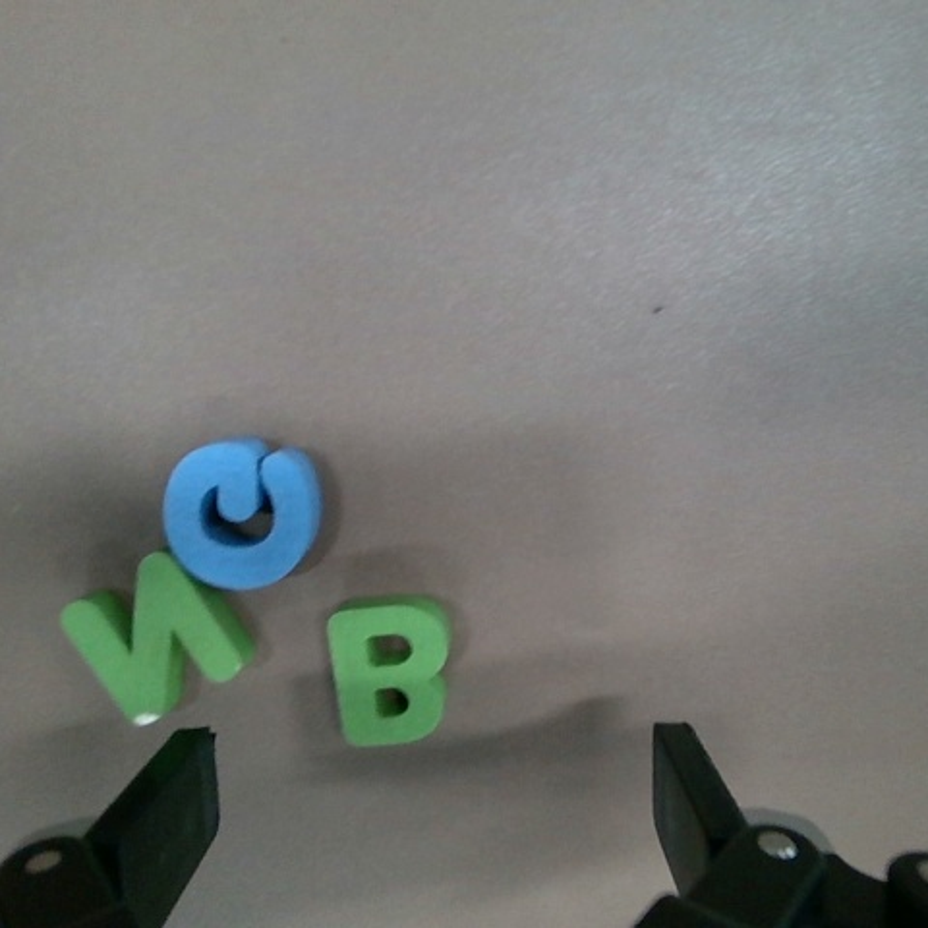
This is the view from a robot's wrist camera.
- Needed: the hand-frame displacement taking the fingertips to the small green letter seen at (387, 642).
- Estimate: 0.4 inches to the left, 0.8 inches up and 0.2 inches forward.
